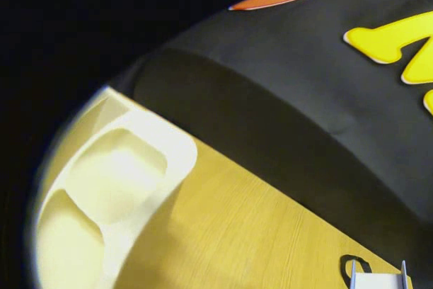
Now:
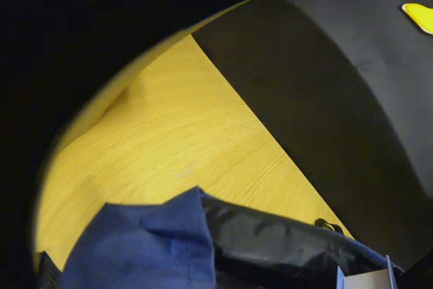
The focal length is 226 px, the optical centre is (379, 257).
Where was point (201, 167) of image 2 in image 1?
[252, 261]
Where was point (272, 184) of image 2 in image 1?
[302, 246]
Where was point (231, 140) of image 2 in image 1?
[259, 226]
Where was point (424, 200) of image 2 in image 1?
[425, 221]
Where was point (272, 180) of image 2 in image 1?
[300, 242]
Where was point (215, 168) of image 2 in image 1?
[260, 257]
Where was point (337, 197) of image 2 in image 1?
[354, 232]
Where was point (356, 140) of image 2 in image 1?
[355, 190]
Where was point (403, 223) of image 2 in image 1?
[413, 241]
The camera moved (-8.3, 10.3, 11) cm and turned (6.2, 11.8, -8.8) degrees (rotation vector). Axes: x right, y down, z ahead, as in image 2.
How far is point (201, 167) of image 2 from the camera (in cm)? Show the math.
Match in image 1: (252, 261)
Lens distortion: too large to triangulate
Estimated depth ≈ 15.2 cm
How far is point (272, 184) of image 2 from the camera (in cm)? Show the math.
Match in image 1: (302, 246)
Lens distortion: too large to triangulate
Estimated depth ≈ 27.1 cm
